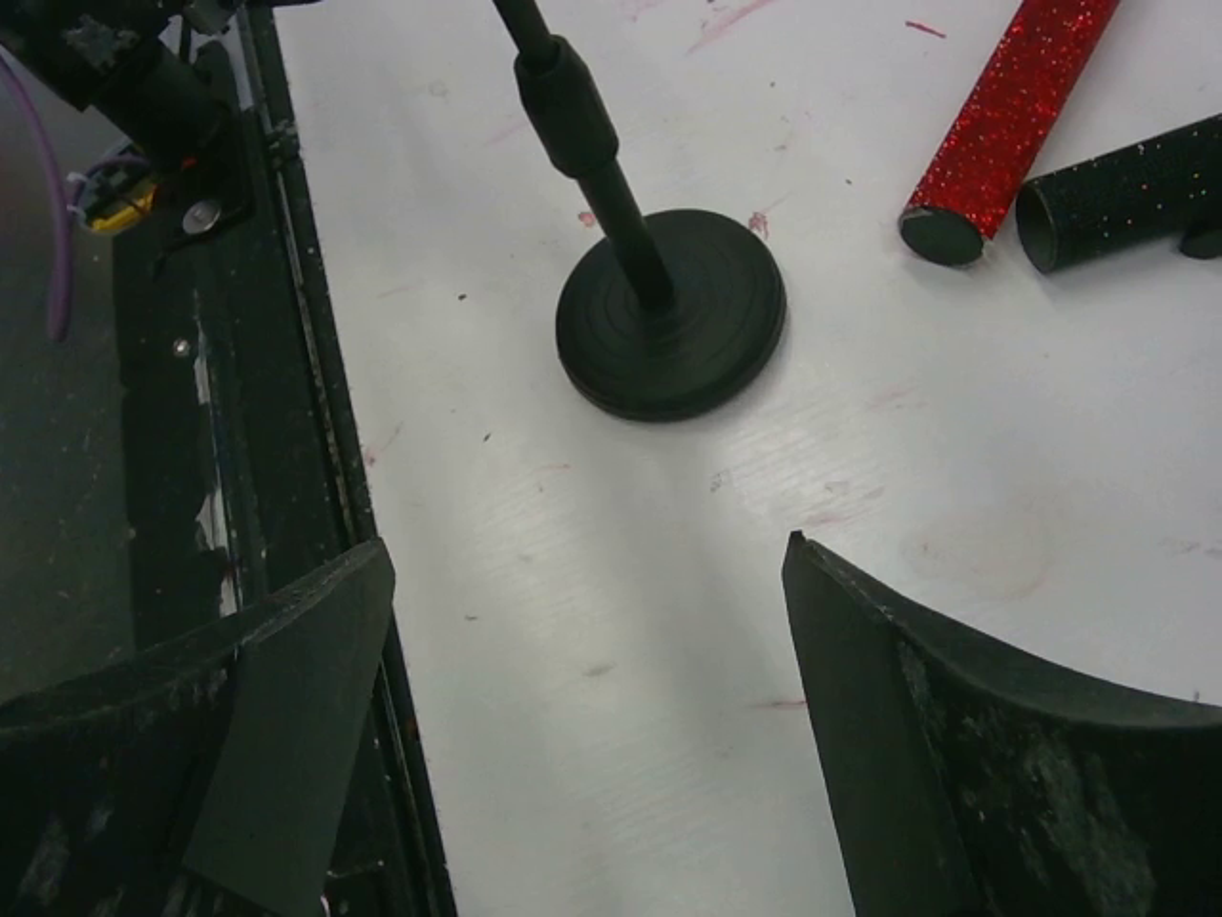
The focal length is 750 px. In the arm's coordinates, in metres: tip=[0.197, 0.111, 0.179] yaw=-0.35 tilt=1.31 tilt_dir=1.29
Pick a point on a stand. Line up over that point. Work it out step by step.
Stand: at (673, 306)
Spot straight below the gripper: (716, 680)
Error right in the picture: about -0.006 m
Error up in the picture: about 0.168 m
Picture right, in the arm's axes = (cos(yaw), sin(yaw)) = (cos(-0.35), sin(-0.35)) = (0.939, -0.343)
Picture up, in the arm's axes = (-sin(yaw), cos(yaw)) = (0.343, 0.939)
Move = error right * picture right + error up * picture up = -0.006 * (0.939, -0.343) + 0.168 * (0.343, 0.939) = (0.052, 0.160) m
New position = tip + move = (0.197, 0.111) + (0.052, 0.160) = (0.249, 0.271) m
Distance to move = sqrt(0.052^2 + 0.160^2) = 0.168 m
Lined up to begin with (within 0.02 m)? 0.168 >= 0.02, so no
